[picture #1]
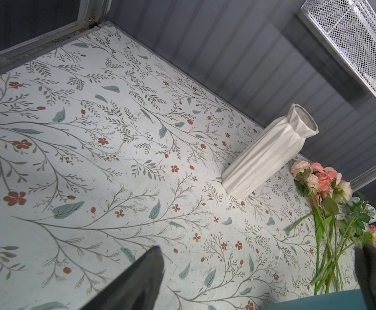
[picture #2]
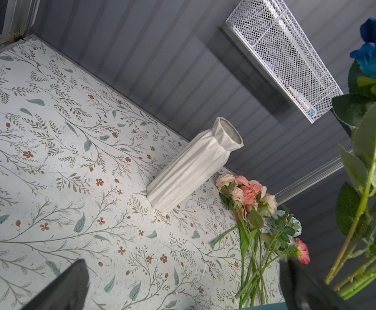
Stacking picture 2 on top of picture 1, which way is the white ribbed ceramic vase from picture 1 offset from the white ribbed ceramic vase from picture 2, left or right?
right

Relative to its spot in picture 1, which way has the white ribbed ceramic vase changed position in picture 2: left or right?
left

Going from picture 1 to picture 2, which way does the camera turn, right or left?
right

